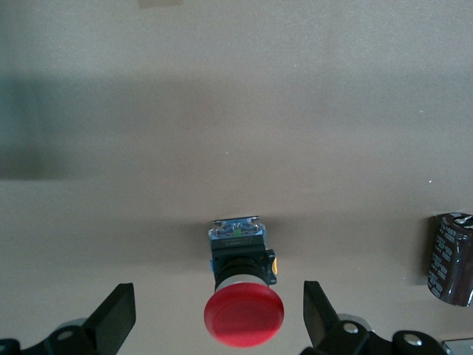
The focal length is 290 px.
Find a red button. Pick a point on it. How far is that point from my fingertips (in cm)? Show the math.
Where the fingertips would meet: at (220, 289), depth ≈ 16.4 cm
Red button: at (244, 314), depth ≈ 13.7 cm
Ahead = object depth - fingertip depth = 13.7 - 16.4 = -2.7 cm
Right of the fingertips ≈ 1.3 cm
Down from the fingertips ≈ 0.2 cm
Straight-line distance = √(ahead² + right² + down²) = √((-2.7)² + 1.3² + 0.2²) = 3.0 cm
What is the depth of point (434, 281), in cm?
21.5
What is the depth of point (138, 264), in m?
0.211
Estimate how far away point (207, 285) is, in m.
0.221
